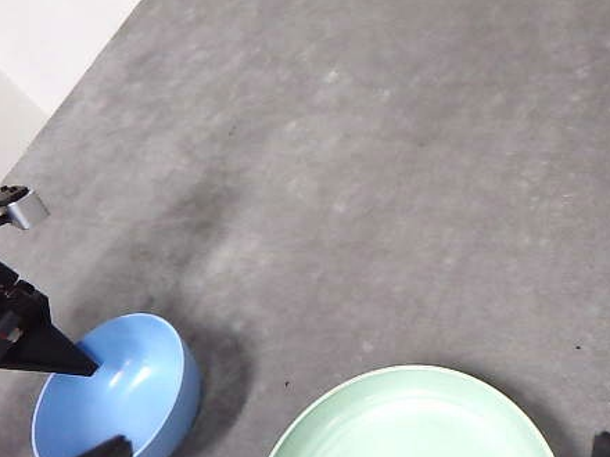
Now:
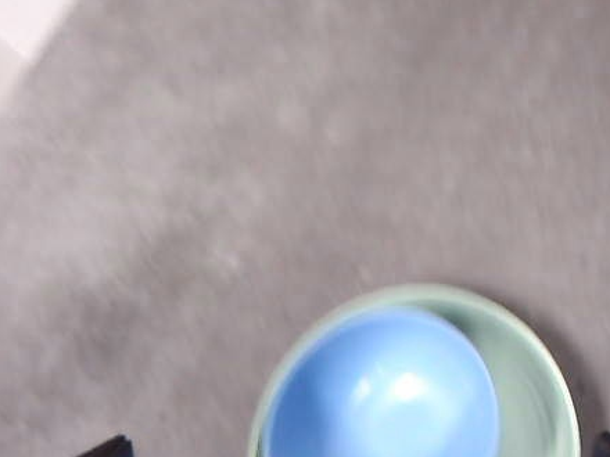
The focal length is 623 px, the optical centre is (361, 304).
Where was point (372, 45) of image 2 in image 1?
[379, 121]
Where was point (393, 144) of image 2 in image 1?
[396, 219]
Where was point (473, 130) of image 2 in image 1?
[473, 210]
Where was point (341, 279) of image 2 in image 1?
[342, 349]
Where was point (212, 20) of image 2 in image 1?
[227, 87]
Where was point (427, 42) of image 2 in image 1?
[432, 122]
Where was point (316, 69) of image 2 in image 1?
[325, 142]
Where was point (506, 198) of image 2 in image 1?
[504, 279]
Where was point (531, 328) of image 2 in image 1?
[526, 410]
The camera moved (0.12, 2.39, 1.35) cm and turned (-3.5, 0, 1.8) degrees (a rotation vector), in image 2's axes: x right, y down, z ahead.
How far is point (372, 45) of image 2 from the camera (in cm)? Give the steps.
Same point in image 1: (379, 121)
Lens distortion: small
Without the rotation = (379, 121) rotated by (3.5, 0, -1.8) degrees = (373, 78)
Shift in y = 78 - 45 = 33 px
Pixels from centre = 78 - 304 = -226 px
Depth = (focal length * move down - pixels from centre * move ahead) / shift = (623 * 2.39 - (-226) * 1.35) / 33 = (1488.97 - (-305.1)) / 33 = 1794.07 / 33 = 54.4 cm
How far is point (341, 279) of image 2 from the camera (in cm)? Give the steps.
Same point in image 1: (342, 349)
Lens distortion: small
Without the rotation = (342, 349) rotated by (3.5, 0, -1.8) degrees = (343, 311)
Shift in y = 311 - 279 = 32 px
Pixels from centre = 311 - 304 = 7 px
Depth = (focal length * move down - pixels from centre * move ahead) / shift = (623 * 2.39 - 7 * 1.35) / 32 = (1488.97 - 9.45) / 32 = 1479.52 / 32 = 46.2 cm
